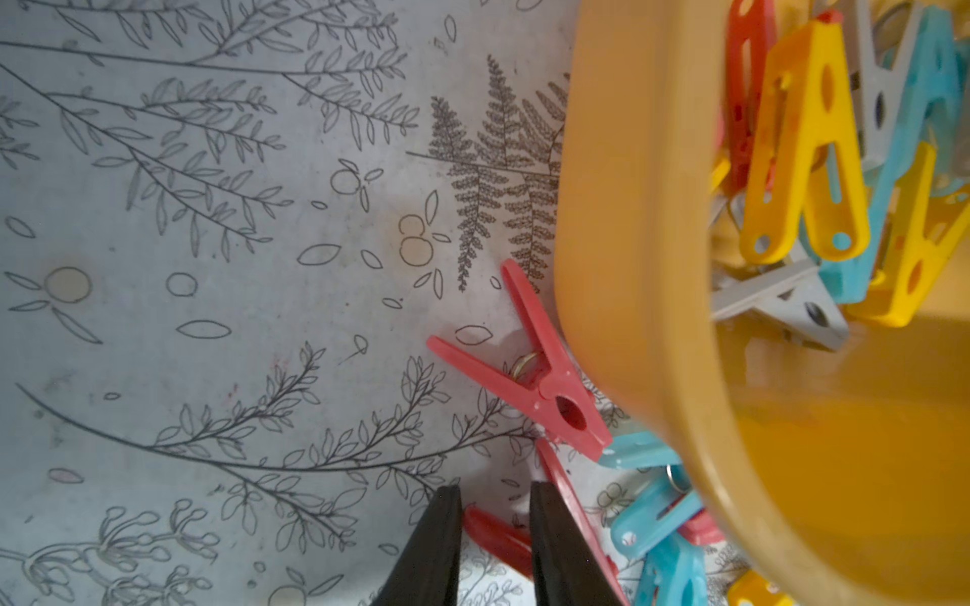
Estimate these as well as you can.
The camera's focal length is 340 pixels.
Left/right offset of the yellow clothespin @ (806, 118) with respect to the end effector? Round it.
Approximately 3 inches right.
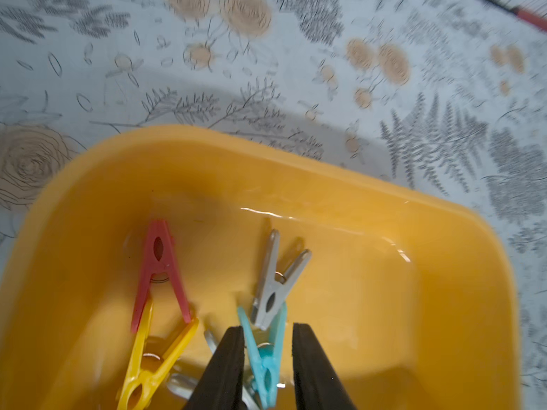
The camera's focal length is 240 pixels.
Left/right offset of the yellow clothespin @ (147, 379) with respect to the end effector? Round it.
Approximately 2 inches left.
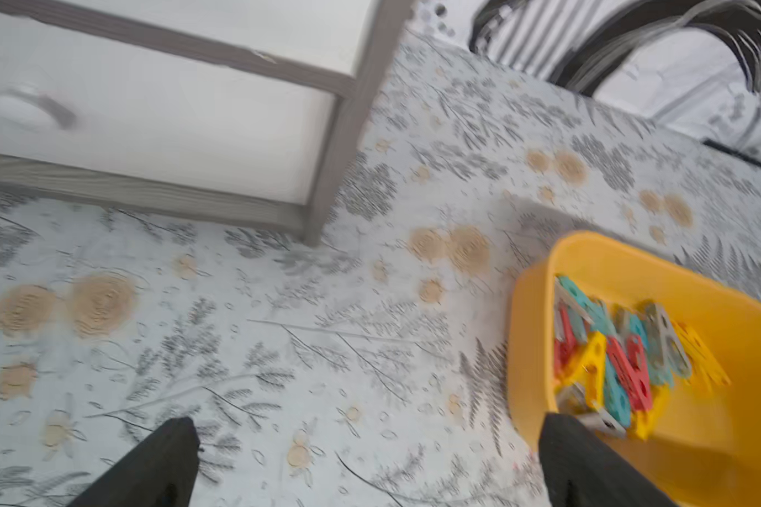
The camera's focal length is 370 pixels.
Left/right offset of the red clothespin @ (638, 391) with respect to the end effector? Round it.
Approximately 9 inches right.
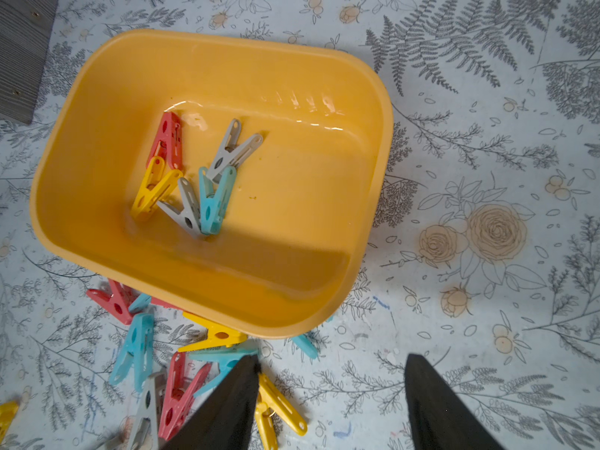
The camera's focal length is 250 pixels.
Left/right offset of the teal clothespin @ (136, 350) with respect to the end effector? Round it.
Approximately 6 inches left.
